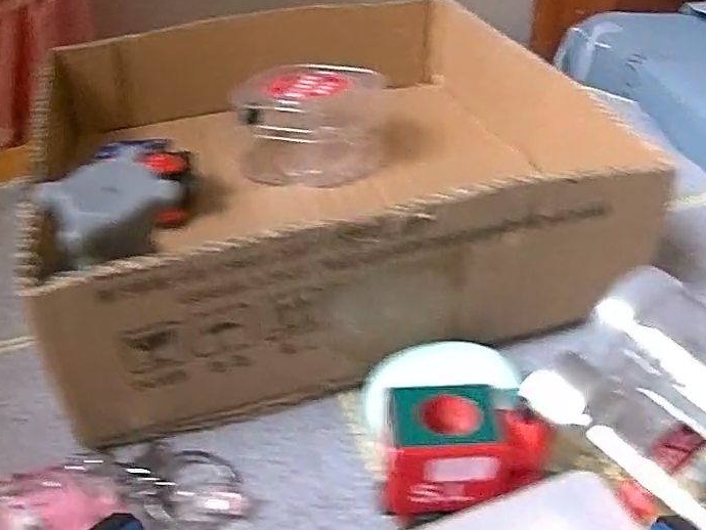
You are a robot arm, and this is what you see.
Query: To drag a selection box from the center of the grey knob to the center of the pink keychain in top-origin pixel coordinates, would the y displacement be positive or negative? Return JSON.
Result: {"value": "positive"}
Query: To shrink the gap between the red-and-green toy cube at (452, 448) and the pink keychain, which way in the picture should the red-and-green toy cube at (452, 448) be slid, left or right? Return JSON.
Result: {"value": "left"}
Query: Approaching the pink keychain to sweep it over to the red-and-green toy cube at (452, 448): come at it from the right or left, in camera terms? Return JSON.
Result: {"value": "left"}
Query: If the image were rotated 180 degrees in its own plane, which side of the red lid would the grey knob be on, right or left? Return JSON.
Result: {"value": "right"}
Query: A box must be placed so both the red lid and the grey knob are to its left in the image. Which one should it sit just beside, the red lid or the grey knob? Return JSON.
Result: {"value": "the red lid"}
